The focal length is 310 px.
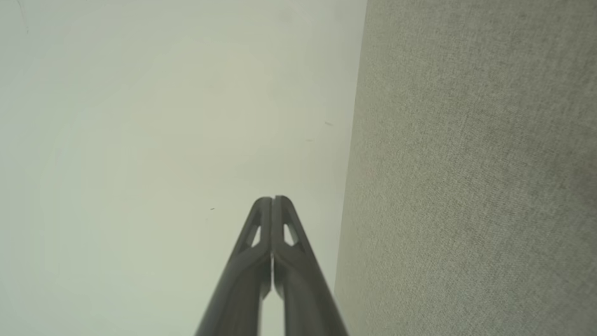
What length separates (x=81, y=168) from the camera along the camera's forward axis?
43.0 cm

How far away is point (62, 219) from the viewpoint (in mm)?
457

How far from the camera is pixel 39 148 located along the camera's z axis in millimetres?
418

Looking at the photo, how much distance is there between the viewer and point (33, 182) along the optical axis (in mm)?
432

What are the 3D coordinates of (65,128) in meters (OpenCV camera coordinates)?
(-0.317, -0.055, 0.414)

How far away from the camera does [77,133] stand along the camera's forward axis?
1.366ft

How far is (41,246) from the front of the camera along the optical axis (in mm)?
466

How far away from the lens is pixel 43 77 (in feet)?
1.30

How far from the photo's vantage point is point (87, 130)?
41.8cm

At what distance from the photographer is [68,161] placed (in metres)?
0.42

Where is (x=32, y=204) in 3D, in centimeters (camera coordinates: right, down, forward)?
(-40.0, 5.4, 44.1)

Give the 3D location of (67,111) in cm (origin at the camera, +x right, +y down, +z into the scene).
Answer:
(-31.0, -7.6, 40.8)
